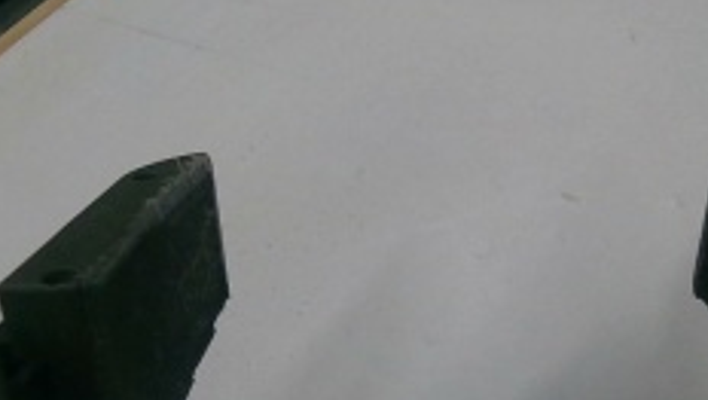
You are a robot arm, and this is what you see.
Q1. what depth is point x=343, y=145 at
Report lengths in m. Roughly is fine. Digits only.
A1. 0.20

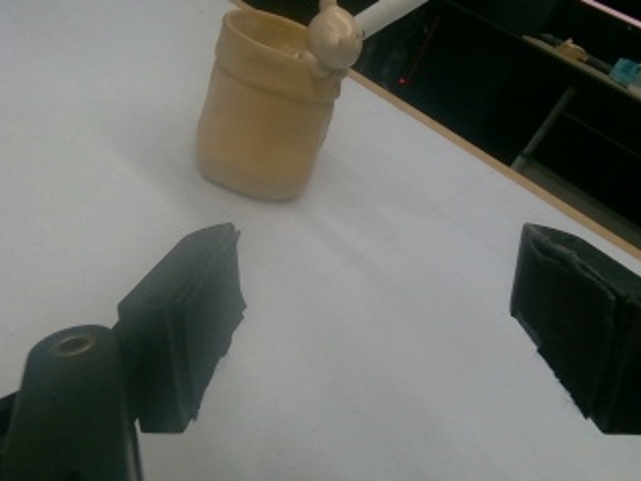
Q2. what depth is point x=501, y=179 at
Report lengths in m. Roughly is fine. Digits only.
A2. 0.40

